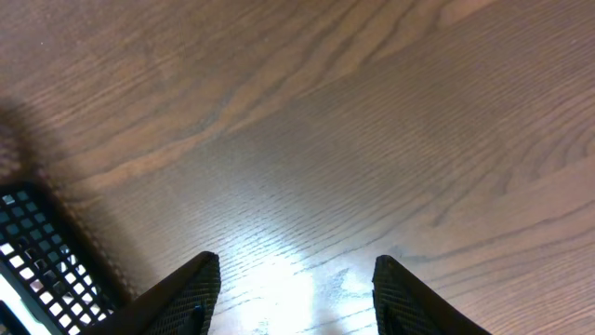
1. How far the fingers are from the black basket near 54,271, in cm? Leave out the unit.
27
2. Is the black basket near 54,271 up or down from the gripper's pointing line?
down
